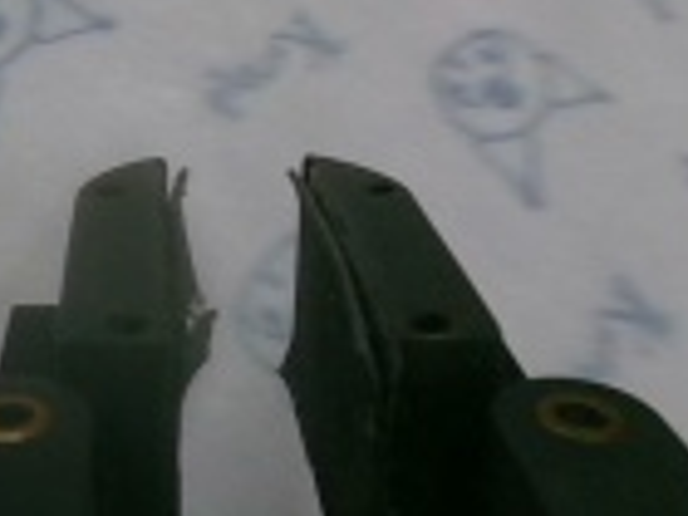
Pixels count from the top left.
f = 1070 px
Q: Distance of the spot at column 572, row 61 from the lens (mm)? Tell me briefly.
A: I'd estimate 184mm.
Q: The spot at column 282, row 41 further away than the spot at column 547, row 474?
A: yes
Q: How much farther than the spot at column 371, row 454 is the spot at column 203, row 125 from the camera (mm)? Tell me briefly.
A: The spot at column 203, row 125 sits 64mm further back.
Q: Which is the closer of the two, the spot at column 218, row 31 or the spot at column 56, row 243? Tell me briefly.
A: The spot at column 56, row 243 is closer.
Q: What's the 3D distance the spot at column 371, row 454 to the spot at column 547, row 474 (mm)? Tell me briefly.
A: 14mm
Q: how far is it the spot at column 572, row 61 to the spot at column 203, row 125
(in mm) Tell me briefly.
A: 70mm
